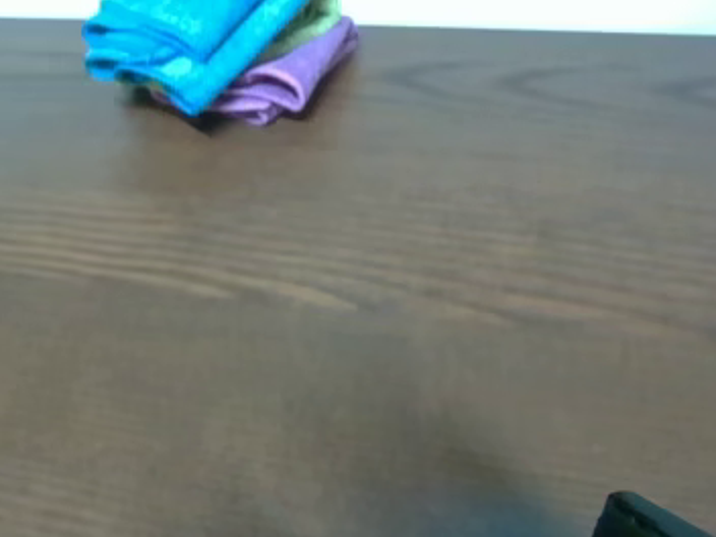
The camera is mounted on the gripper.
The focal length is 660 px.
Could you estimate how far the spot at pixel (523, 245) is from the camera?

About 369 millimeters.

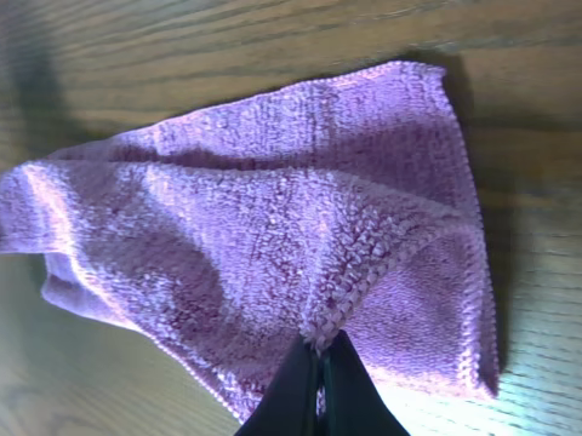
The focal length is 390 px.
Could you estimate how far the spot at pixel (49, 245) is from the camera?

About 235 millimeters.

